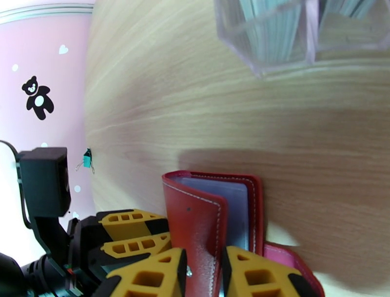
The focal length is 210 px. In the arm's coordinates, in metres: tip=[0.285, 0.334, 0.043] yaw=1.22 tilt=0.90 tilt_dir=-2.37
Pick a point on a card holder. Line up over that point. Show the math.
Card holder: at (195, 219)
Where the gripper would land: (215, 250)
Gap right in the image ~ -0.017 m
Gap up in the image ~ 0.011 m
Image right, in the arm's axes = (cos(yaw), sin(yaw)) = (cos(1.22), sin(1.22)) = (0.344, 0.939)
Image up, in the arm's axes = (-sin(yaw), cos(yaw)) = (-0.939, 0.344)
Move = gap right * image right + gap up * image up = -0.017 * (0.344, 0.939) + 0.011 * (-0.939, 0.344) = (-0.016, -0.012) m
Target = tip + move = (0.285, 0.334) + (-0.016, -0.012) = (0.269, 0.322) m
Length of the move = sqrt((-0.016)**2 + (-0.012)**2) = 0.02000 m
Lined up to begin with (within 0.02 m)? 0.02000 >= 0.02, so no
